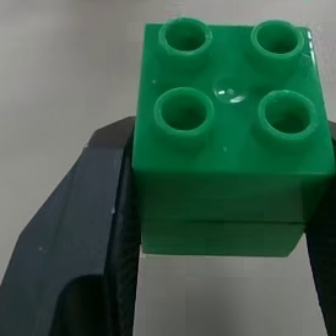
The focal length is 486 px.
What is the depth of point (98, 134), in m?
0.08
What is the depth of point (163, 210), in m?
0.08
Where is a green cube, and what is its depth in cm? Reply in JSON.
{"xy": [232, 133], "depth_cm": 7.5}
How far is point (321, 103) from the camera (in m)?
0.08
